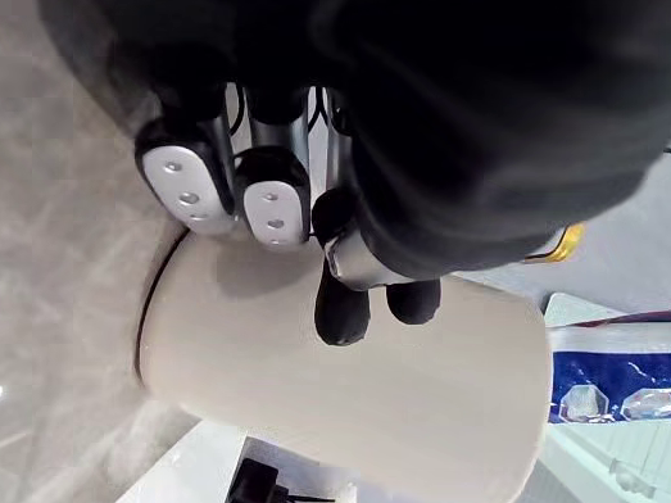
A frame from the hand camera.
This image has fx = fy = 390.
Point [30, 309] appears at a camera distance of 3 inches.
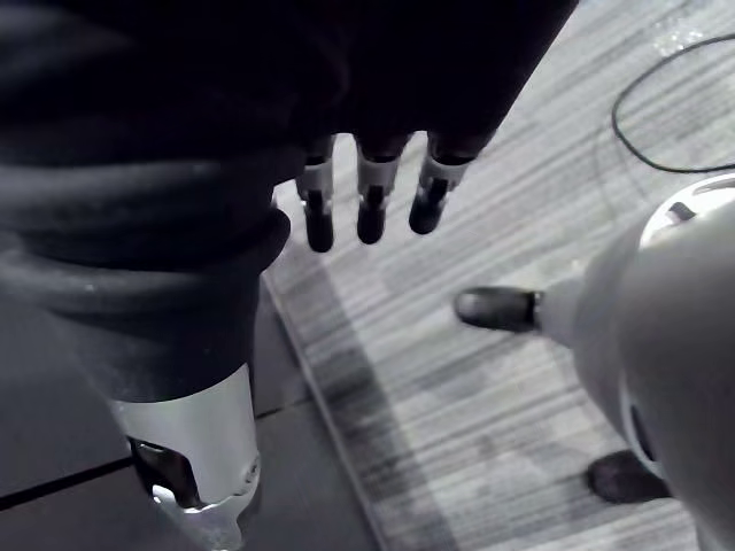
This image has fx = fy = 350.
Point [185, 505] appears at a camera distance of 3 inches.
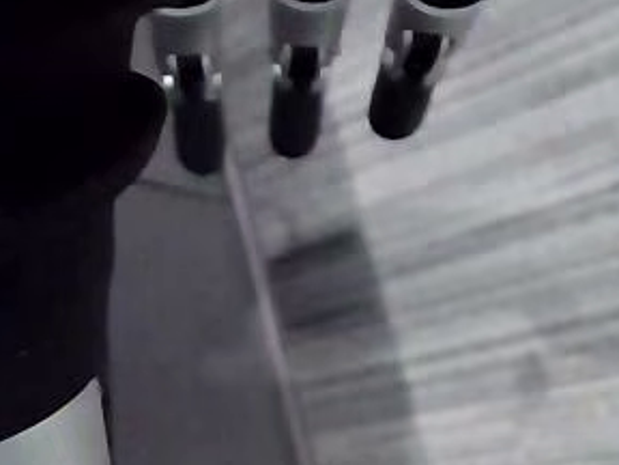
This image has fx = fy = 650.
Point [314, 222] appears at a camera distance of 26 inches.
